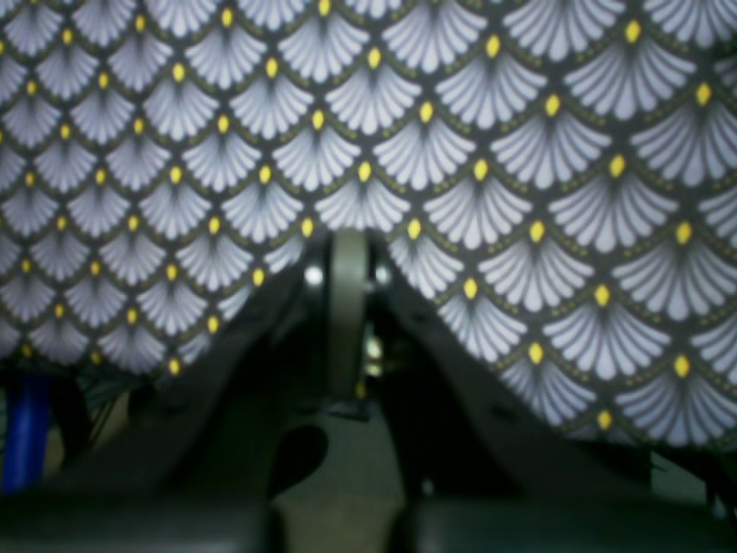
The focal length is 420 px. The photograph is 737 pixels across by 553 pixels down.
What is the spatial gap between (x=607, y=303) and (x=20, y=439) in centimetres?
33.4

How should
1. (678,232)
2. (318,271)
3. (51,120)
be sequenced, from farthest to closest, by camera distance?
(51,120)
(678,232)
(318,271)

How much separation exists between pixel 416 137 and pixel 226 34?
84 mm

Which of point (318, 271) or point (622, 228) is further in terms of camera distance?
point (622, 228)

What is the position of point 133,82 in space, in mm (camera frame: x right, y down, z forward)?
(-96, -80, 164)

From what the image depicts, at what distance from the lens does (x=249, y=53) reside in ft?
0.504

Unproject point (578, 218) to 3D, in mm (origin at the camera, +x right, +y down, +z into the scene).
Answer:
(65, -18, 134)

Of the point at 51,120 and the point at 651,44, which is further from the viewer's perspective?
the point at 51,120

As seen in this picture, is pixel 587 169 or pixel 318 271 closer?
pixel 318 271

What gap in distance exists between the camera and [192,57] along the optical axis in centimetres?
15.8

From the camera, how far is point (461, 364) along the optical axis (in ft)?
0.245

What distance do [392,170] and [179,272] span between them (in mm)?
93

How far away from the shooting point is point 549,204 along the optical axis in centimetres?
13.6

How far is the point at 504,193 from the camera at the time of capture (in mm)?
139

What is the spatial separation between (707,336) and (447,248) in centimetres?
7.9

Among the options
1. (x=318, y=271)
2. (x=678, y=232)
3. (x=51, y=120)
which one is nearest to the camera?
(x=318, y=271)

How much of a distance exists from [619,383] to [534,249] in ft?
0.158

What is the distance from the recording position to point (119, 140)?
167 millimetres

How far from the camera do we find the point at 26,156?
177 millimetres

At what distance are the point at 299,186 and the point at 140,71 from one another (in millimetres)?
85

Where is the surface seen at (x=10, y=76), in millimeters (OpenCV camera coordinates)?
(-164, -92, 177)

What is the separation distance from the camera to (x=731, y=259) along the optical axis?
127 mm

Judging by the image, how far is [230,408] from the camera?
66 mm
